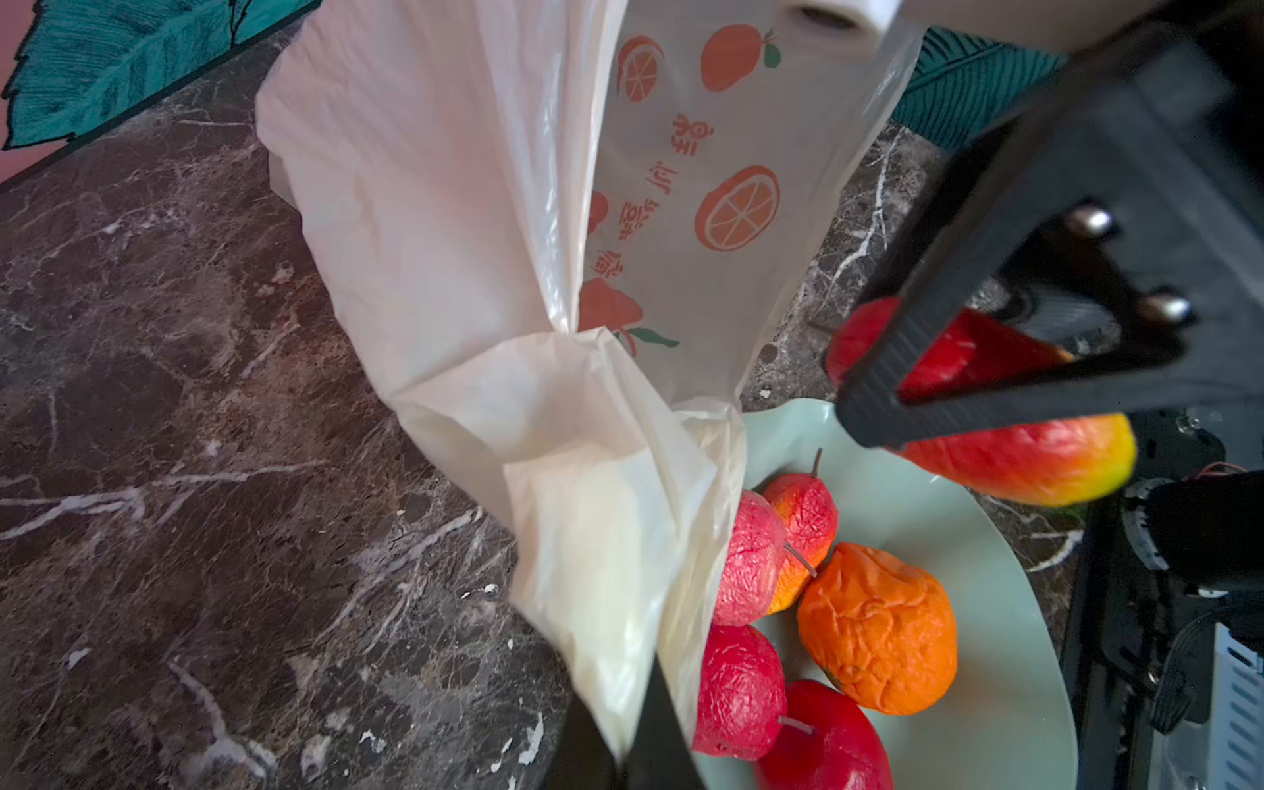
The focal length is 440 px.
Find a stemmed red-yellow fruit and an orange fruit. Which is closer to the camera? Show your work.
Stemmed red-yellow fruit: pixel (796, 495), depth ≈ 23.1 cm
Orange fruit: pixel (875, 610), depth ≈ 20.2 cm
Compare the depths: 20.2 < 23.1
Answer: orange fruit
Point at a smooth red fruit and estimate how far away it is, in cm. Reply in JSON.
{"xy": [836, 758], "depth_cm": 18.6}
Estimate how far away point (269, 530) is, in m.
0.237
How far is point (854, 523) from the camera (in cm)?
25.5
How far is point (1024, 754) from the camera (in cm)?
19.8
